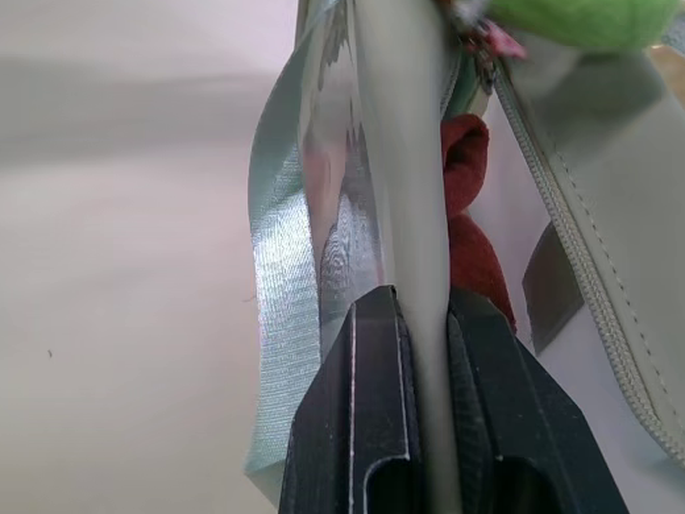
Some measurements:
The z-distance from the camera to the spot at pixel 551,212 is 0.10 metres.
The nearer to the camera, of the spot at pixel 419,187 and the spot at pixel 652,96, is the spot at pixel 419,187.
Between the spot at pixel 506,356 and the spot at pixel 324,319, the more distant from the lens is the spot at pixel 324,319.
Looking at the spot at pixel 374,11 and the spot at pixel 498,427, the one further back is the spot at pixel 374,11.
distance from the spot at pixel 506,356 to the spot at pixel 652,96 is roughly 0.07 metres
